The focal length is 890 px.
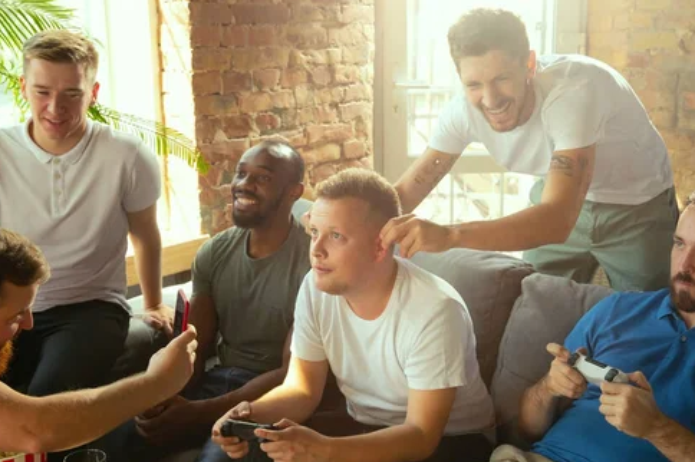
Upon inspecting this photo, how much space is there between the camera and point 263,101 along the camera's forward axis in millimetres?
3717

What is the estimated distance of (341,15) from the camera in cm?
401

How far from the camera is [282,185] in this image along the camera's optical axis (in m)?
2.58

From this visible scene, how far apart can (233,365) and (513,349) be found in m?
0.83

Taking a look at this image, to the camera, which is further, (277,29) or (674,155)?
(674,155)

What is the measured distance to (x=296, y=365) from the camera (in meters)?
2.16

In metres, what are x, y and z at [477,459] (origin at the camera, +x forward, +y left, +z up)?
(2.08, -0.31, -0.54)

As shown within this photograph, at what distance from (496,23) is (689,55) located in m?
2.60

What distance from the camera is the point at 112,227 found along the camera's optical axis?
2.64m

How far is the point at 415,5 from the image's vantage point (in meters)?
4.38

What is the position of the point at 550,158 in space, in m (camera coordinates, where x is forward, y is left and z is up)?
(2.43, -0.56, 0.20)

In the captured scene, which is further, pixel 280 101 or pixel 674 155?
pixel 674 155

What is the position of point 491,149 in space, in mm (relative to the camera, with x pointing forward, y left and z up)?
(2626, -427, 240)

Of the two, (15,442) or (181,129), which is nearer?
(15,442)

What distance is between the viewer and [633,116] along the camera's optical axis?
8.18 ft

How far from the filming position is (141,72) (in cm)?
359

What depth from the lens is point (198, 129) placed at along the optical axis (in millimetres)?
3489

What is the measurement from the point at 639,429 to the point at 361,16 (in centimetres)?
283

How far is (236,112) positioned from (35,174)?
1189 mm

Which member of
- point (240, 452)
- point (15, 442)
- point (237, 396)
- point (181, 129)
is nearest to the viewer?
point (15, 442)

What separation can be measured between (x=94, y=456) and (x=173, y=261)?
5.89 feet

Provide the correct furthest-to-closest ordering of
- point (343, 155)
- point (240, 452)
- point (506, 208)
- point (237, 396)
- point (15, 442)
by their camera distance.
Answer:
point (506, 208) → point (343, 155) → point (237, 396) → point (240, 452) → point (15, 442)

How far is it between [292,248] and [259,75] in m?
1.36
